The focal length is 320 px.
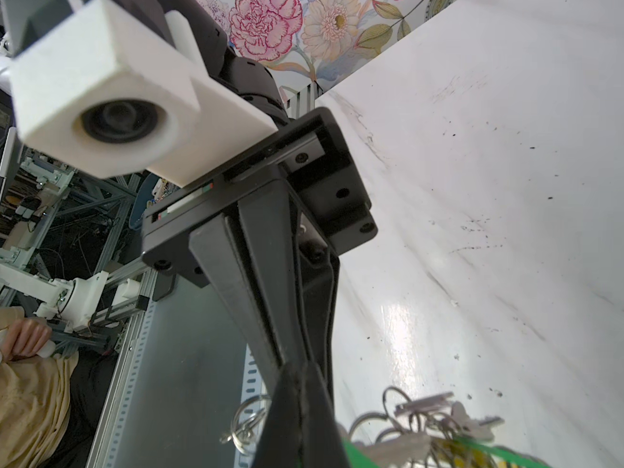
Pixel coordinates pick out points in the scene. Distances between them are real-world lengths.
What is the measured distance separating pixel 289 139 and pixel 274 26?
1.798ft

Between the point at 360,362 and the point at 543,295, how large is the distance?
0.607ft

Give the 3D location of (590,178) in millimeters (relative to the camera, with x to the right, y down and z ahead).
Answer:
(247, -47, 293)

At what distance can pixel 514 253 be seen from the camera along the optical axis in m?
0.310

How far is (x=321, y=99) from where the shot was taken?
0.611 metres

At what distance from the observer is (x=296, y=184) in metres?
0.147

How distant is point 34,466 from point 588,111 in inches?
46.78

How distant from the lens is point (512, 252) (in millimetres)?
312

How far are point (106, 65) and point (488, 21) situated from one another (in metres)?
0.518

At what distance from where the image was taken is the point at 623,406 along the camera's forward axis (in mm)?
239

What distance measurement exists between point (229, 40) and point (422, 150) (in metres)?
0.430

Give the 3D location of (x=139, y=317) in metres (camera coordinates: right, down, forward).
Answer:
(-0.408, 0.182, 0.754)

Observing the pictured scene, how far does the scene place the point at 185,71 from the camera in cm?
8.7

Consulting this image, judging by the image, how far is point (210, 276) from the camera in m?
0.120

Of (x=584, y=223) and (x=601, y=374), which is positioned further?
(x=584, y=223)

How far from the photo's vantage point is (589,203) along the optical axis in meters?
0.287

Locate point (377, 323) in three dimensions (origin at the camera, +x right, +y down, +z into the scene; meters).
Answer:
(0.071, 0.091, 0.371)

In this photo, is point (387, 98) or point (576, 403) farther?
point (387, 98)

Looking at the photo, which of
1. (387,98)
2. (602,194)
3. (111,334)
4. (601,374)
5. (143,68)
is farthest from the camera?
(111,334)

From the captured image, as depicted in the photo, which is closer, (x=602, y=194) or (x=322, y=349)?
(x=322, y=349)

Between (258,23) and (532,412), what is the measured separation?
63.7cm

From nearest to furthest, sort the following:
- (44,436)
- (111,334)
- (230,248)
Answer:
(230,248) < (44,436) < (111,334)

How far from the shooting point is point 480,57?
1.349ft
